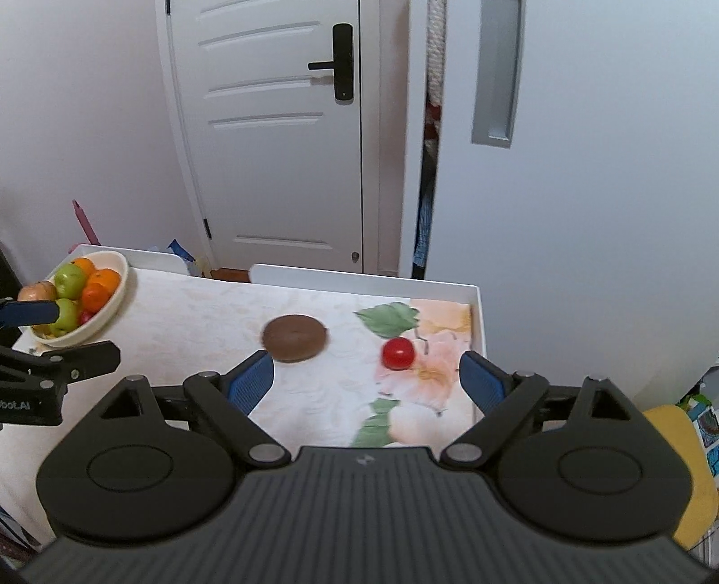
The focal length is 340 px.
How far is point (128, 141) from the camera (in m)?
0.96
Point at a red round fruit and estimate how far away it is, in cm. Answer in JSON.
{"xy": [398, 351], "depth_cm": 31.4}
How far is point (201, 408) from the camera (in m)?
0.07
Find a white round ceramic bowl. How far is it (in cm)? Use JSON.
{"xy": [113, 260], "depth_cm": 42.7}
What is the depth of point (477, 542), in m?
0.03
